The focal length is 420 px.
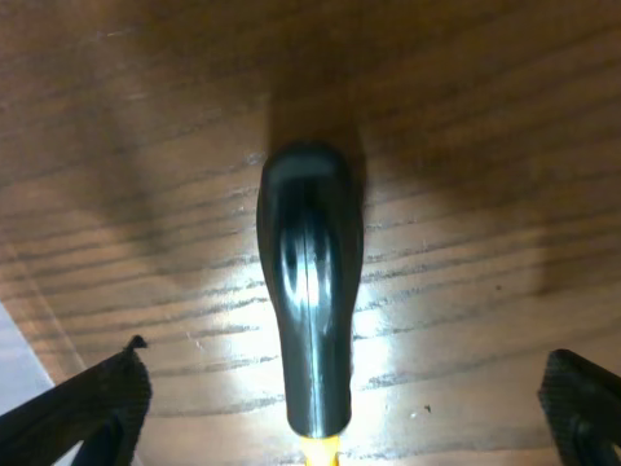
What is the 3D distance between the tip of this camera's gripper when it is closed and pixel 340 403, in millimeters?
18

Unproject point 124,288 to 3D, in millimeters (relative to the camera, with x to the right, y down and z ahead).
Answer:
(-51, 15, 119)

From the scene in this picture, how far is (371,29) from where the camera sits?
0.286ft

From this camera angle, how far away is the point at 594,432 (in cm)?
7.3

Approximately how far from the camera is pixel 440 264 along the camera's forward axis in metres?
0.106

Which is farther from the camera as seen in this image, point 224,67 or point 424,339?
point 424,339

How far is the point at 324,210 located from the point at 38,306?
92 millimetres

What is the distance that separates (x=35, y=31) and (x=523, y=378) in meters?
0.151

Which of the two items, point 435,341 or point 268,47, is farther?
point 435,341

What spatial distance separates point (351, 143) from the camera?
9.7 cm

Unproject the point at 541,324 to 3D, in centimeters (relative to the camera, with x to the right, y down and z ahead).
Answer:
(6.3, 2.5, 11.0)

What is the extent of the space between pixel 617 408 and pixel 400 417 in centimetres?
7.1

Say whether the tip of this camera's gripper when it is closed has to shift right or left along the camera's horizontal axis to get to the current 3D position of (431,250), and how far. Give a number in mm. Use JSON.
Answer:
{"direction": "right", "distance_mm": 24}

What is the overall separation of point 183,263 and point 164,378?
41mm

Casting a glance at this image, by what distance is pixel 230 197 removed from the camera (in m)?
0.106

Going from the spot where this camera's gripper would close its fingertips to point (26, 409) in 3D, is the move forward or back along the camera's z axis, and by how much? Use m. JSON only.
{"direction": "back", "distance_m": 0.026}

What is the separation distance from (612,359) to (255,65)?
0.122 m

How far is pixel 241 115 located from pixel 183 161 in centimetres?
1.8

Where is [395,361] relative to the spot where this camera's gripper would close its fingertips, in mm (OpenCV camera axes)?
(17, 3, 24)

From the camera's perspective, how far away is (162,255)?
114 mm

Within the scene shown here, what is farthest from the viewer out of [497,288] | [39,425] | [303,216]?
[497,288]

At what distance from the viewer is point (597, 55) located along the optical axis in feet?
0.275

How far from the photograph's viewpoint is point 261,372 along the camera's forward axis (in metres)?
0.125

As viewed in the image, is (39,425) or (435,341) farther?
(435,341)

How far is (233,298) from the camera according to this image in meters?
0.117

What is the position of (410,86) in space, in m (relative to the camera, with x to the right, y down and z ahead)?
(0.022, -0.032, 0.091)

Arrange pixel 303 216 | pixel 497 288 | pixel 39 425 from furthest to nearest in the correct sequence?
pixel 497 288, pixel 303 216, pixel 39 425
